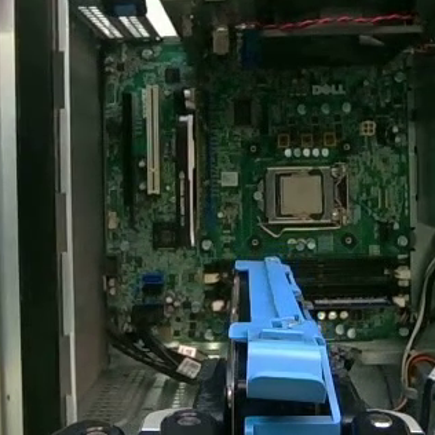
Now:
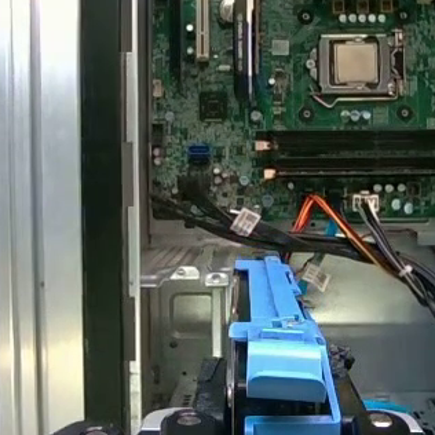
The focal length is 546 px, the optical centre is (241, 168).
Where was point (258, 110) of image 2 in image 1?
[208, 239]
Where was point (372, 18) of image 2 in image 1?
[316, 152]
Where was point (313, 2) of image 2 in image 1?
[260, 134]
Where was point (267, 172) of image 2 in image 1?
[216, 304]
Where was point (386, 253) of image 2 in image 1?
hidden
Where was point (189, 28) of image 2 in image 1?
[140, 162]
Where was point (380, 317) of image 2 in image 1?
hidden
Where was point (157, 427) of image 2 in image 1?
on the gripper
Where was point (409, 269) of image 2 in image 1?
hidden
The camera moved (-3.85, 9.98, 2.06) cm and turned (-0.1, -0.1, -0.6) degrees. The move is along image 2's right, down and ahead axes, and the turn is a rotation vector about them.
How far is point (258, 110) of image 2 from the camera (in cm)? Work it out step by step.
In image 1: (208, 239)
Lens distortion: small
Without the rotation = (208, 239) rotated by (0.1, 0.1, 0.6) degrees = (208, 238)
Parallax in y = 238 - 110 = 128 px
Pixels from centre = 238 - 168 = 70 px
Depth = (focal length * move down - pixels from centre * move ahead) / parallax = (546 * 9.98 - 70 * 2.06) / 128 = (5449.08 - 144.2) / 128 = 5304.88 / 128 = 41.4 cm
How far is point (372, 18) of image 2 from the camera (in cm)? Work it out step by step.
In image 1: (316, 152)
Lens distortion: small
Without the rotation = (316, 152) rotated by (0.1, 0.1, 0.6) degrees = (317, 152)
Parallax in y = 152 - 18 = 134 px
Pixels from centre = 152 - 168 = -16 px
Depth = (focal length * move down - pixels from centre * move ahead) / parallax = (546 * 9.98 - (-16) * 2.06) / 134 = (5449.08 - (-32.96)) / 134 = 5482.04 / 134 = 40.9 cm
